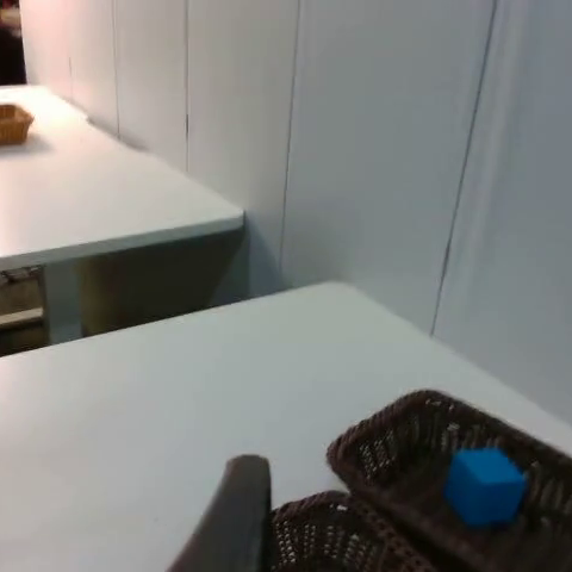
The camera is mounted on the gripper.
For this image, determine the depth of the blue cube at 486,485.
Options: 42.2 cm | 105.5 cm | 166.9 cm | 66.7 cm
66.7 cm
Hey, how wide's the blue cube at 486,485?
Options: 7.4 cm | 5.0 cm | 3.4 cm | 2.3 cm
7.4 cm
